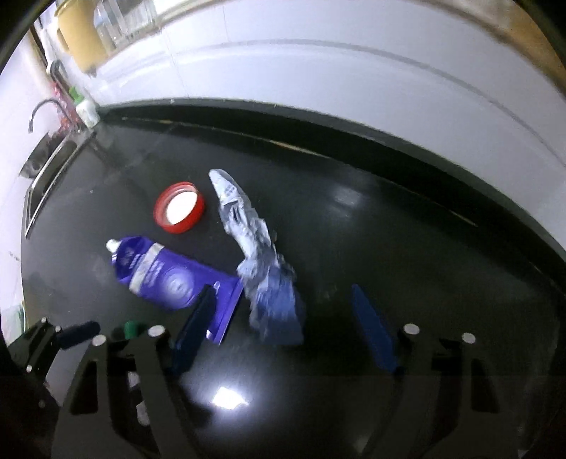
Operator: For this photo, is the spot at pixel 309,66 or the spot at pixel 128,136 closer to the camera?
Robot: The spot at pixel 309,66
Operator: Out of the spot at pixel 346,169 and the spot at pixel 257,387, which one is the farther away?
Robot: The spot at pixel 346,169
Operator: Please verify whether the lens is less than 47cm from the spot at pixel 145,85. Return a boolean.
Robot: True
Operator: distance the spot at pixel 239,389 and the spot at pixel 145,85
No need to be exact.
Robot: Approx. 46cm
Operator: Quick one: depth of the spot at pixel 188,147? No need to be exact.
Robot: Approx. 25cm
